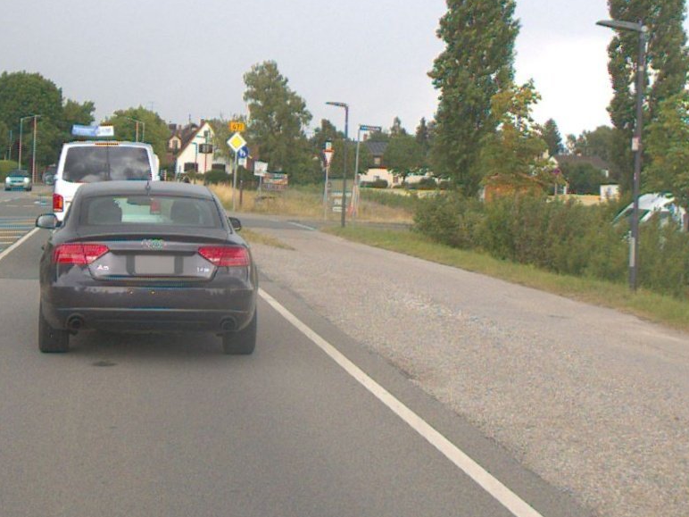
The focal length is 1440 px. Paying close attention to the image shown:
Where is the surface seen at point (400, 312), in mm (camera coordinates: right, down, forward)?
(621, 593, 16828)

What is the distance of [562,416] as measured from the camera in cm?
1002

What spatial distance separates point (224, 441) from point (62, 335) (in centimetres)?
374

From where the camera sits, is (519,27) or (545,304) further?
(519,27)

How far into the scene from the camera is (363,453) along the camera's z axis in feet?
26.1

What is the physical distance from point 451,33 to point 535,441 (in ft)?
176

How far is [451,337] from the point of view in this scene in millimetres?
14444

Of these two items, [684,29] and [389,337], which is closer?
[389,337]

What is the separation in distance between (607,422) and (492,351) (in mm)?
3771

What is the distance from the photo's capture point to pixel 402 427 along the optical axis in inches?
346

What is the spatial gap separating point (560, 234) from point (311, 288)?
19.1 meters

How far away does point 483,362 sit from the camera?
12616 millimetres

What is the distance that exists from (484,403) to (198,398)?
82.7 inches

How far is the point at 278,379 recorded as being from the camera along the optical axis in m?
10.7

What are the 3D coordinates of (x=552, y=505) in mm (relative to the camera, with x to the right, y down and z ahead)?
(936, 1068, 6851)

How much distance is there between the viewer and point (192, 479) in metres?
7.17

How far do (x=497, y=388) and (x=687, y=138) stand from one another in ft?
74.0

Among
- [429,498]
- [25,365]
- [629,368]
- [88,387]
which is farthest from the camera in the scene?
[629,368]

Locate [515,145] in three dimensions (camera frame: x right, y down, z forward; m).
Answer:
(5.25, -3.33, 45.55)

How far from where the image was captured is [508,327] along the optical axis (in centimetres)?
1684

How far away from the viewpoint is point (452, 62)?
60.6 metres

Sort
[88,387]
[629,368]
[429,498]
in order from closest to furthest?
[429,498] → [88,387] → [629,368]

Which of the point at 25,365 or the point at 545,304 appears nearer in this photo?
the point at 25,365
